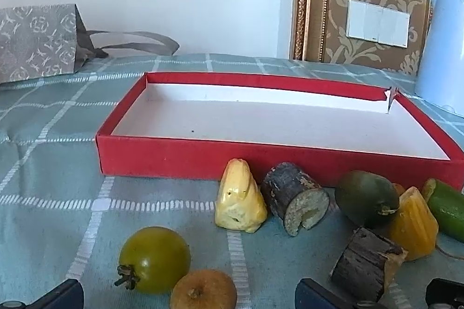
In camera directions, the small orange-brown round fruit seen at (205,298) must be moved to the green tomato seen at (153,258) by 0.023 m left, 0.015 m up and 0.012 m forward.
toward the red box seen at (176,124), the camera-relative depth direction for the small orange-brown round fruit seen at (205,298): farther
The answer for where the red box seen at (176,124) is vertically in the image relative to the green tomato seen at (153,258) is up.
